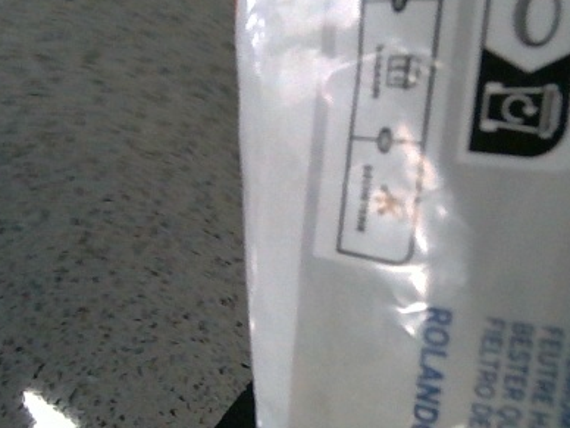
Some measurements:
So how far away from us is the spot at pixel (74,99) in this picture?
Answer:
Around 22.0 cm
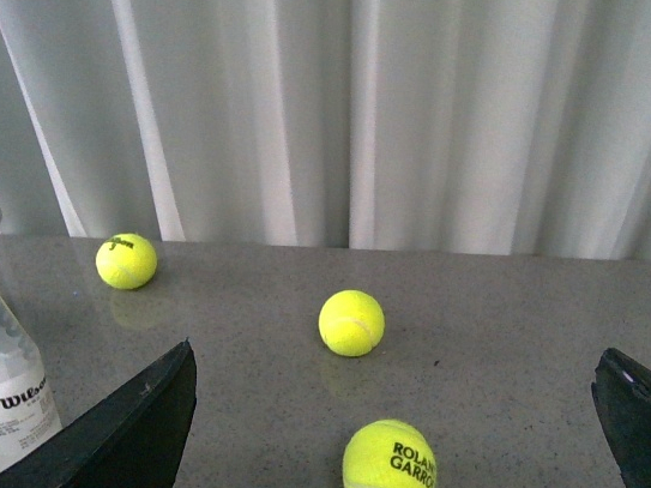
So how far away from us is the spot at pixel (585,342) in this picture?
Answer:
Around 51.0 cm
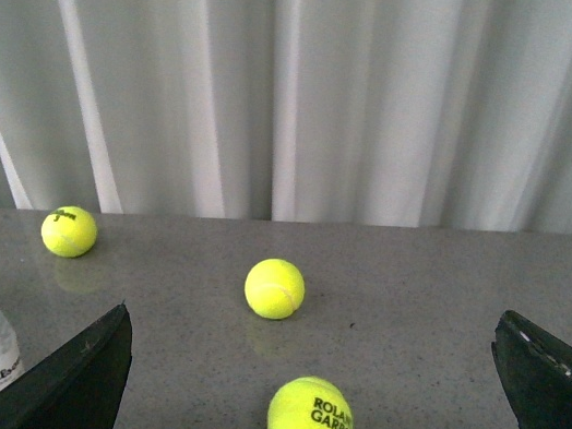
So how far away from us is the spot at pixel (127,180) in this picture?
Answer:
Around 67.1 cm
